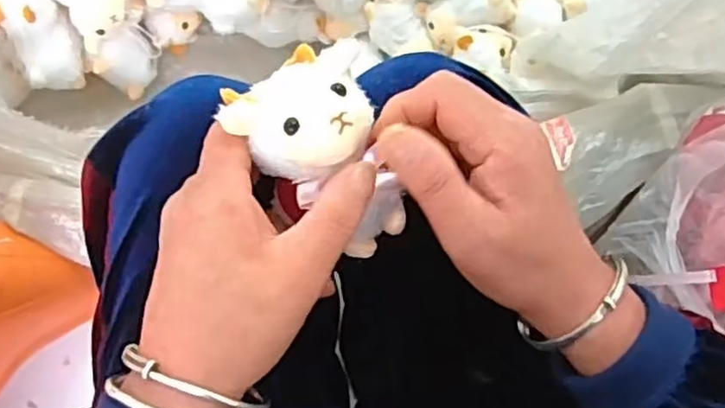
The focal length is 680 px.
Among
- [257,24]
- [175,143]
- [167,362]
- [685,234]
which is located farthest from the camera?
[257,24]

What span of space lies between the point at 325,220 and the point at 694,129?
457 millimetres

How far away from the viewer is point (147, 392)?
0.282 m

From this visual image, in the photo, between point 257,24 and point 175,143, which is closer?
point 175,143

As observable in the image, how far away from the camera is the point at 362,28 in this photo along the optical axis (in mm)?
768

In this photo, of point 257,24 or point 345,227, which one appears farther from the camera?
point 257,24

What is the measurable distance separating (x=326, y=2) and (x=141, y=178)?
0.443 metres

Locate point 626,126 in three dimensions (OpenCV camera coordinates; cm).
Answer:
(24.2, -7.1, 62.1)

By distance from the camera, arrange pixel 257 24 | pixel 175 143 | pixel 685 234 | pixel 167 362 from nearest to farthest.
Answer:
pixel 167 362, pixel 175 143, pixel 685 234, pixel 257 24

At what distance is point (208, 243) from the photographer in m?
0.288

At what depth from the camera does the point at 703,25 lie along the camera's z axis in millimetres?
527

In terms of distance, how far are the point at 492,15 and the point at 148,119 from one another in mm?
457

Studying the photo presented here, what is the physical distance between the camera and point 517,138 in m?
0.300

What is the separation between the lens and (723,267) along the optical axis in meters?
0.522

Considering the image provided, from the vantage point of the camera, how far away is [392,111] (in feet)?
1.045

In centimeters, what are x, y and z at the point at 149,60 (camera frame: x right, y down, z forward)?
(-23.9, -16.0, 77.1)

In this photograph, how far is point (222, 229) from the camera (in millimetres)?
287

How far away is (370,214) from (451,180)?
0.195ft

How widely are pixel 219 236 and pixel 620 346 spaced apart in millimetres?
191

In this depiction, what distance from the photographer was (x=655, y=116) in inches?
24.75

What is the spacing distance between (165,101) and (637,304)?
264 millimetres

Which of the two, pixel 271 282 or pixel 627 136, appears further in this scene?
pixel 627 136

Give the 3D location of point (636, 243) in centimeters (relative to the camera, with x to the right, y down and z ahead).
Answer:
(23.7, 3.4, 58.6)
